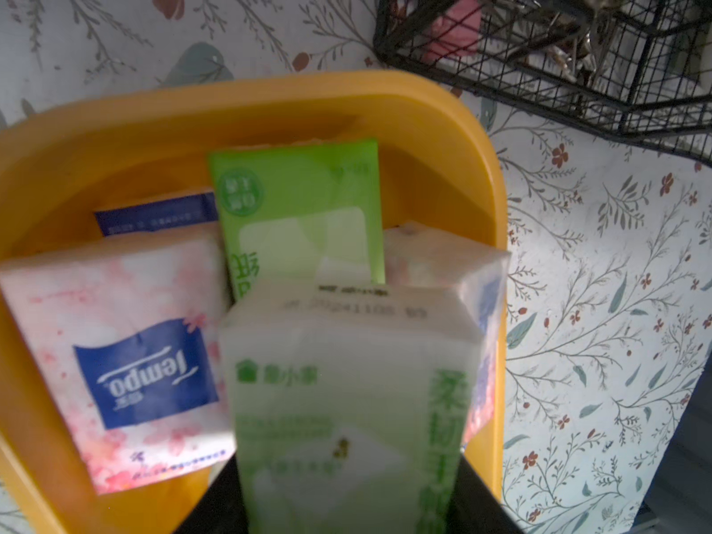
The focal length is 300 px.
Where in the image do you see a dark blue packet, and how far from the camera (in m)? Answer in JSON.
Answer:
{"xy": [155, 215], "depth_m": 0.098}

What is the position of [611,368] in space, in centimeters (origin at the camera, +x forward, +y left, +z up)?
(29.6, -24.1, -9.0)

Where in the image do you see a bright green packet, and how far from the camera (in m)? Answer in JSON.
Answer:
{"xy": [298, 208], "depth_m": 0.086}

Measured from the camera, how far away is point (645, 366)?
0.32 metres

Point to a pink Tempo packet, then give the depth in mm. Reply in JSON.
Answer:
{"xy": [123, 361], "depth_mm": 79}

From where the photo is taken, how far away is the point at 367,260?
9.8cm

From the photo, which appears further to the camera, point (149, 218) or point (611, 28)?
point (611, 28)

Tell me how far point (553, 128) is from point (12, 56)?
0.26m

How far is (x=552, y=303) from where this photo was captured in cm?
23.9

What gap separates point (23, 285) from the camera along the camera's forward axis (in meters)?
0.07

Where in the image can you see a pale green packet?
[344,392]

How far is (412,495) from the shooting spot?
0.204ft

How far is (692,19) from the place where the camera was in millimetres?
207

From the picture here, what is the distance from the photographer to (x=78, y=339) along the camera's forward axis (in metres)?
0.07

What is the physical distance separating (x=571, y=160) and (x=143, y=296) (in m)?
0.25

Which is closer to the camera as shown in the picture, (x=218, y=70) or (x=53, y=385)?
(x=53, y=385)

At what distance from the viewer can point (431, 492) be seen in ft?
0.20

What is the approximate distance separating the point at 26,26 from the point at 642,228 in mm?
385

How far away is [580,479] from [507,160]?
340 mm

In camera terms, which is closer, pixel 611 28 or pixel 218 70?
pixel 218 70

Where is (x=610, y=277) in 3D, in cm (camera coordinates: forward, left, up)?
(25.8, -21.0, -0.8)
